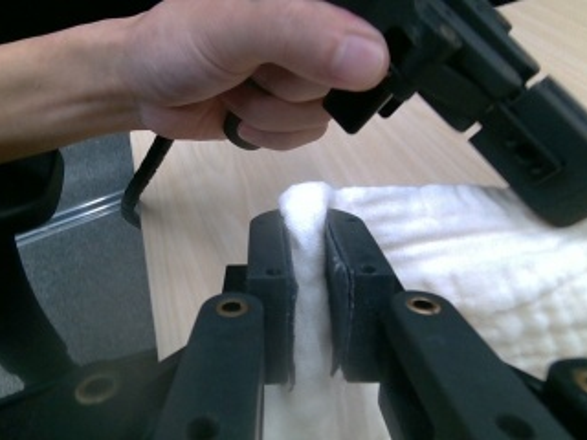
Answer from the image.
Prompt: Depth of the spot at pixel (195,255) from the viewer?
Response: The spot at pixel (195,255) lies at roughly 25.6cm from the camera.

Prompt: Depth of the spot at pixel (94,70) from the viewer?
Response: The spot at pixel (94,70) lies at roughly 17.7cm from the camera.

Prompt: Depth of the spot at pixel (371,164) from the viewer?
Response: The spot at pixel (371,164) lies at roughly 29.3cm from the camera.

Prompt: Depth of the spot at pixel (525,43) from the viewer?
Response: The spot at pixel (525,43) lies at roughly 37.6cm from the camera.

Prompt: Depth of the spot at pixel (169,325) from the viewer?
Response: The spot at pixel (169,325) lies at roughly 22.5cm from the camera.

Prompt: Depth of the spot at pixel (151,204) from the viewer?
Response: The spot at pixel (151,204) lies at roughly 29.0cm from the camera.

